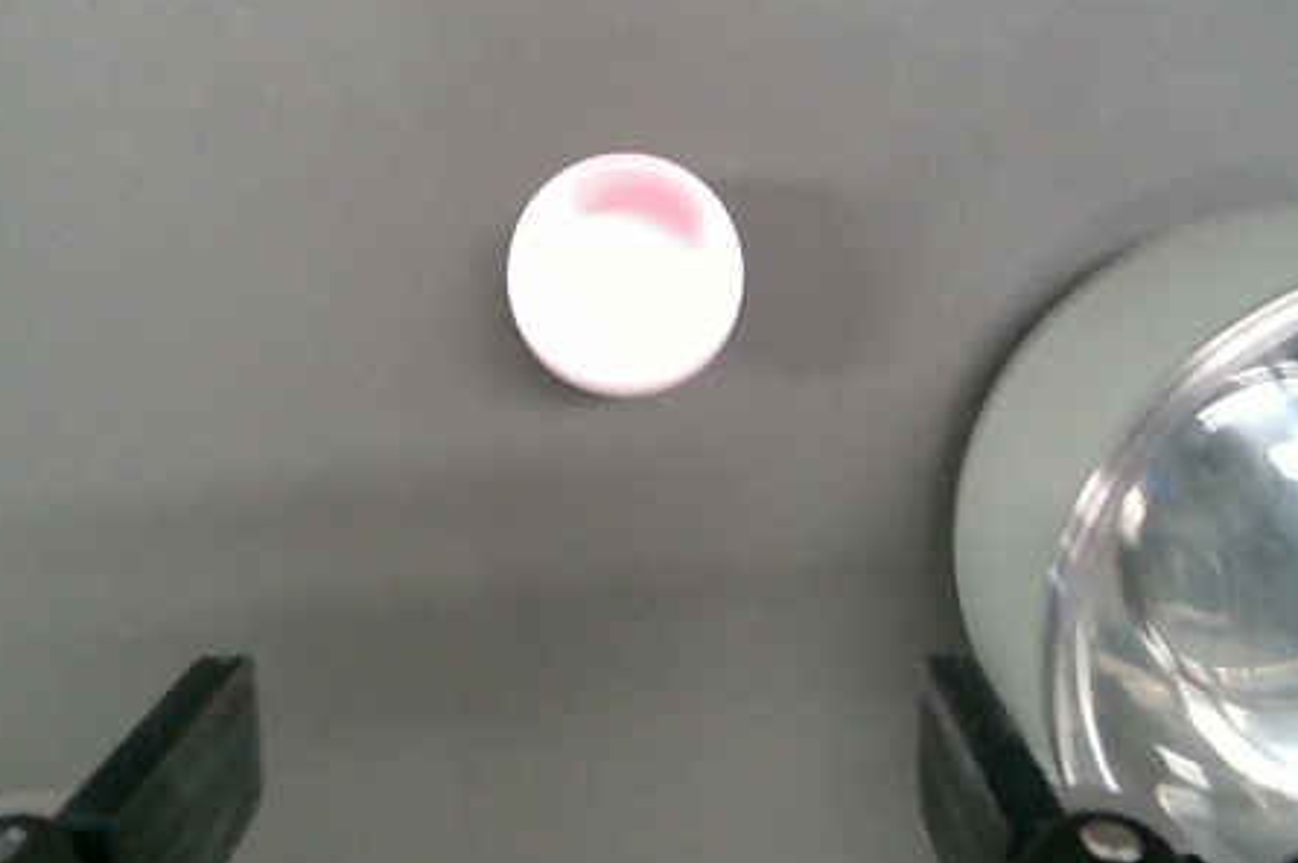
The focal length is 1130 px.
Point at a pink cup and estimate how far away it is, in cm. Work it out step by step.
Location: (625, 272)
Endpoints: (624, 155), (624, 397)
Size in pixels = 397 - 155 = 242 px
True size ≈ 9.2 cm
Distance = focal length * true size / size in pixels = 1130 * 9.2 / 242 = 43.0 cm
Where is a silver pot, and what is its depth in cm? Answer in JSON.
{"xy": [1069, 441], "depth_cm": 36.1}
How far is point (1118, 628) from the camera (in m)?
0.416
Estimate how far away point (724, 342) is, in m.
0.457
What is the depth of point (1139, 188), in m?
0.441
